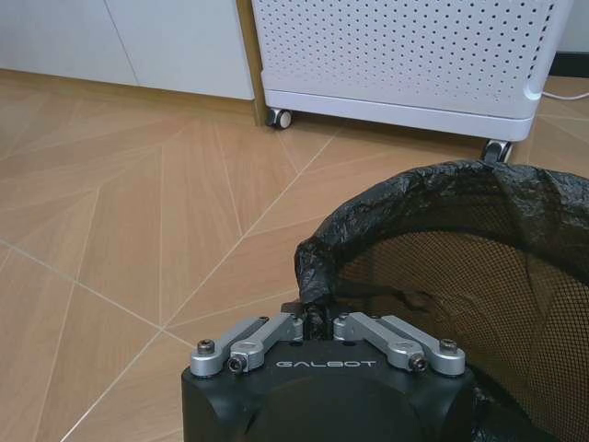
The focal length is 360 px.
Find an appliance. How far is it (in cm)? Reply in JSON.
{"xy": [396, 55], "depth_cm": 63.8}
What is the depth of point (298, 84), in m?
0.780
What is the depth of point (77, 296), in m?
0.578
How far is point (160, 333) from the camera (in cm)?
50.7
